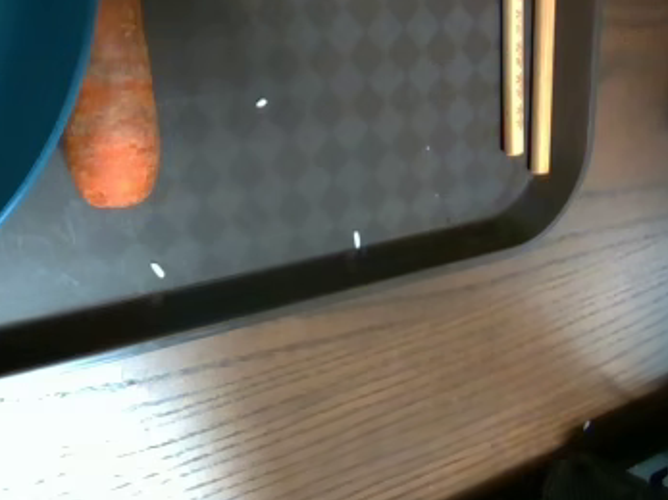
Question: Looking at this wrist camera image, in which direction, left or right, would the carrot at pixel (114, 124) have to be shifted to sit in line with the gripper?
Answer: Right

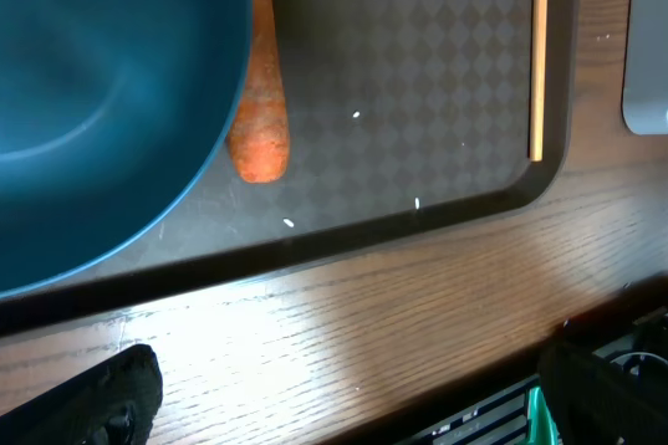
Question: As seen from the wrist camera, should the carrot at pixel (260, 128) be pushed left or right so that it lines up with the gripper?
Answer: Right

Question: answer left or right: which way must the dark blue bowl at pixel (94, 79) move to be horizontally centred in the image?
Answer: Right

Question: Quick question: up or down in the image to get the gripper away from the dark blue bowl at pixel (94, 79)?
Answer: Down

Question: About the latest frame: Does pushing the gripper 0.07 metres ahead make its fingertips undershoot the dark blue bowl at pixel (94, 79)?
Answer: Yes

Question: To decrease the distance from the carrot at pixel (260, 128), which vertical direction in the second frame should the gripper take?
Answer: Up

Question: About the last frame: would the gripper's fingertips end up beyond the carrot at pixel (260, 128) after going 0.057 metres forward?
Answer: No

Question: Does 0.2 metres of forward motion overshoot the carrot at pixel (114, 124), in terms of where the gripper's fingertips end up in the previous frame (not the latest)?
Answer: Yes

